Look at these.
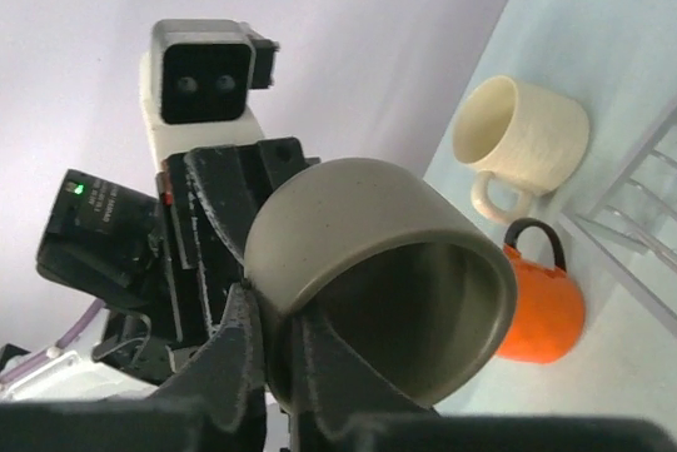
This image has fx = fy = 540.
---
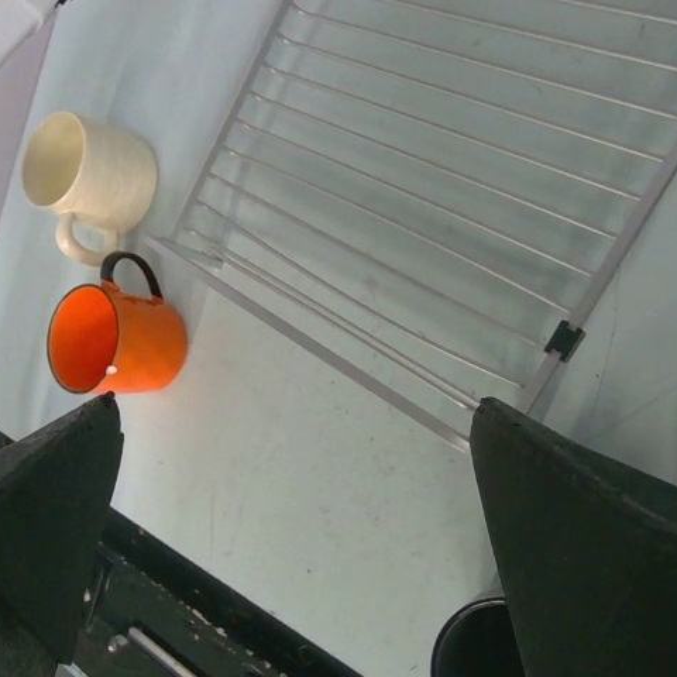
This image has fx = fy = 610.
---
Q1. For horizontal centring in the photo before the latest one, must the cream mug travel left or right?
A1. Left.

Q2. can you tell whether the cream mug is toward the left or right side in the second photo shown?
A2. Left.

